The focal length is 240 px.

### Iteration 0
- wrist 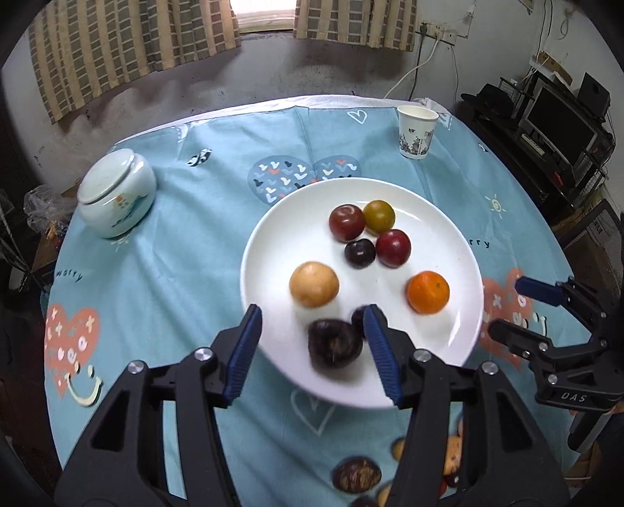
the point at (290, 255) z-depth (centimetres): 25.5

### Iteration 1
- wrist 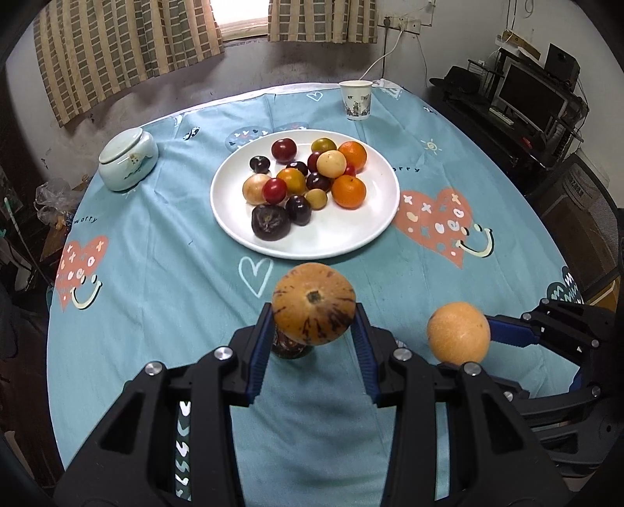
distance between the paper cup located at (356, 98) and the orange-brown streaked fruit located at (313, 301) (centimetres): 46.3
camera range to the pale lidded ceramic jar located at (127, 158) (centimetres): 31.3
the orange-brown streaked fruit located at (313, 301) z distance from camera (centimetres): 10.5
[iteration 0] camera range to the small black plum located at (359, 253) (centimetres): 23.8
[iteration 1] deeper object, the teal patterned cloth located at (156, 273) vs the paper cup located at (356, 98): paper cup
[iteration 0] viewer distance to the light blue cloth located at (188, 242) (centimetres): 26.6
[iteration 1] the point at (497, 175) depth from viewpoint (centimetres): 36.7
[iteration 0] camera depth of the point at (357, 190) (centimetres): 28.9
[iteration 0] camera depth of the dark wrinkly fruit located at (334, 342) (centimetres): 18.6
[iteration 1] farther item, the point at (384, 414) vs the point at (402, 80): point at (402, 80)
